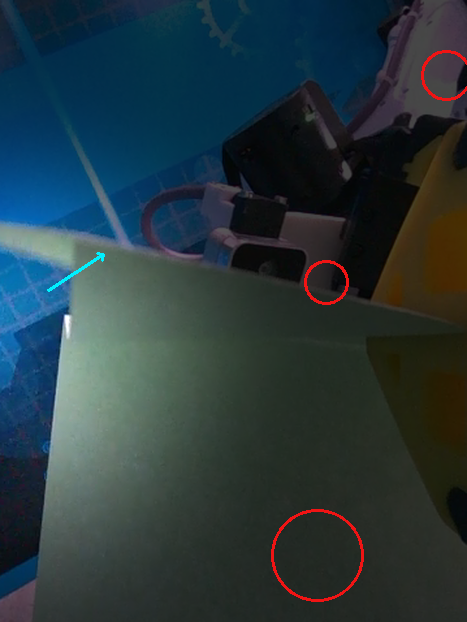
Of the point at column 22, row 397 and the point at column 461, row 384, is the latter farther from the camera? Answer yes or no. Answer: No.
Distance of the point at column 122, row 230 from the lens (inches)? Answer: 27.6in.
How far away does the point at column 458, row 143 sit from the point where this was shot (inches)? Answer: 2.6in.
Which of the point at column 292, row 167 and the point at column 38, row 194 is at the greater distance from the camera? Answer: The point at column 38, row 194.
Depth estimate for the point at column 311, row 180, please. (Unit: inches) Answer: 11.3in.
